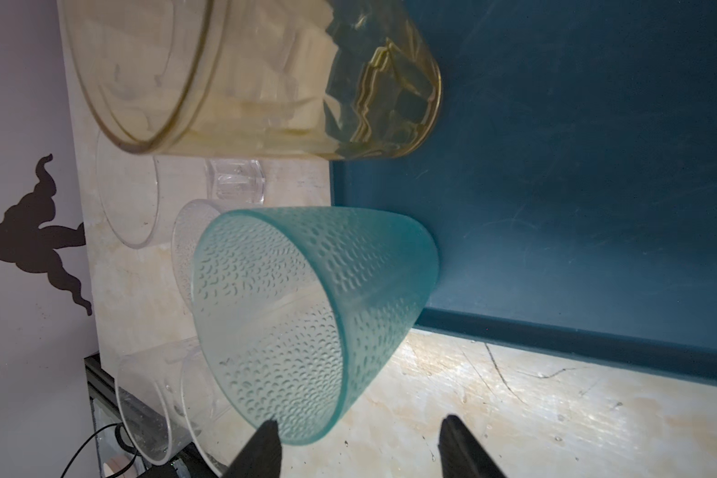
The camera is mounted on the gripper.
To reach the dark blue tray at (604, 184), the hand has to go right.
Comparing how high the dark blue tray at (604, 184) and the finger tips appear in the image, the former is higher.
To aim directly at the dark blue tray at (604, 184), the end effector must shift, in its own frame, up.
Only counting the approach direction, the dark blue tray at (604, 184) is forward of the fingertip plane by 0.080 m.
